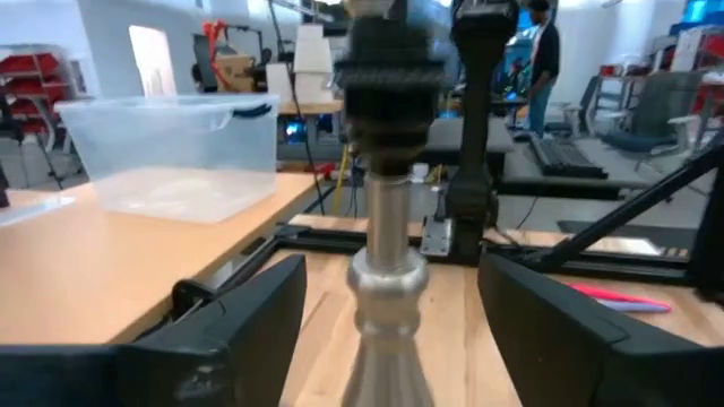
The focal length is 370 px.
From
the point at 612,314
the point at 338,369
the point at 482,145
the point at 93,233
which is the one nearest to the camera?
the point at 612,314

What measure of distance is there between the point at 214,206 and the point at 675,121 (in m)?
4.284

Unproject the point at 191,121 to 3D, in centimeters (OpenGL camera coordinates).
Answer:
(-34.6, 17.1, -72.5)

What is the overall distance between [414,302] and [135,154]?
0.857m

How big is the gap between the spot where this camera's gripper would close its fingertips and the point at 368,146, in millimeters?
56

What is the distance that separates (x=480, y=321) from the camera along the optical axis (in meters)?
0.522

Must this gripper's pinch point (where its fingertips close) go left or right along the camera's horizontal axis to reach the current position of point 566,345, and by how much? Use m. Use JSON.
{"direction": "right", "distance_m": 0.028}

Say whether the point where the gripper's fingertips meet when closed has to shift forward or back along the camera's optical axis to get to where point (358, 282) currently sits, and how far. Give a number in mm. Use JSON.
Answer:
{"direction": "forward", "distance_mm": 60}

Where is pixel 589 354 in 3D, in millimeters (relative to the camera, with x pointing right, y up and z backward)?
(39, -25, -63)

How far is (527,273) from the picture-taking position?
92mm

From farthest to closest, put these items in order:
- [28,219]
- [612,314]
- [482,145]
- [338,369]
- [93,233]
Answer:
[28,219], [93,233], [482,145], [338,369], [612,314]

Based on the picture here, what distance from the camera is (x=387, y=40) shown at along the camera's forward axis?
133 mm

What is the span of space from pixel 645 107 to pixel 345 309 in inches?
172.79

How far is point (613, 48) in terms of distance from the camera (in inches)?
191.26

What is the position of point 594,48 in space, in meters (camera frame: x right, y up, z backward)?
(3.097, 2.161, -4.905)

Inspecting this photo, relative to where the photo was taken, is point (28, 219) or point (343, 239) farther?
point (28, 219)

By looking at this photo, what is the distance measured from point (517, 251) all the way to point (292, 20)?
18.815ft

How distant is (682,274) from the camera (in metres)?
0.597

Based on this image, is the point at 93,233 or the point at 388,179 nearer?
the point at 388,179

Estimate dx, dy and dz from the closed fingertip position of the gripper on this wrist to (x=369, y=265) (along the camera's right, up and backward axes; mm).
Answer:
(-8, -8, -62)

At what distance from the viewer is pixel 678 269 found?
615 mm

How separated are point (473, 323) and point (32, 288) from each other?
704 mm

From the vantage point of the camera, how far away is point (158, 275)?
0.628m

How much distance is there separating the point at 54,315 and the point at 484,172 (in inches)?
27.18

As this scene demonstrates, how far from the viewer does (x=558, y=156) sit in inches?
43.31

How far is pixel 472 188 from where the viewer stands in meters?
0.612
